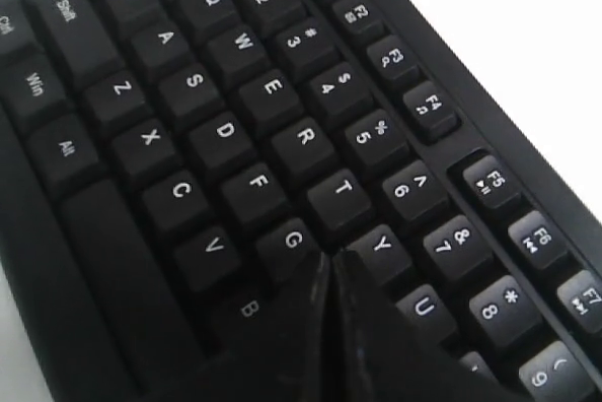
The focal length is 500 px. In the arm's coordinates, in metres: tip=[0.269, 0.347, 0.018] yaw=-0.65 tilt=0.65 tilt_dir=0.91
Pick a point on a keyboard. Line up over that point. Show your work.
Keyboard: at (219, 115)
Where the gripper would land: (328, 315)
Gap right in the picture: about -0.032 m
Gap up in the picture: about 0.056 m
Picture right, in the arm's axes = (cos(yaw), sin(yaw)) = (cos(-0.65), sin(-0.65)) = (0.796, -0.605)
Picture up, in the arm's axes = (-sin(yaw), cos(yaw)) = (0.605, 0.796)
Move = gap right * picture right + gap up * picture up = -0.032 * (0.796, -0.605) + 0.056 * (0.605, 0.796) = (0.008, 0.064) m
Target = tip + move = (0.269, 0.347) + (0.008, 0.064) = (0.277, 0.411) m
Distance to move = sqrt(0.008^2 + 0.064^2) = 0.064 m
Lined up to begin with (within 0.02 m)? 0.064 >= 0.02, so no
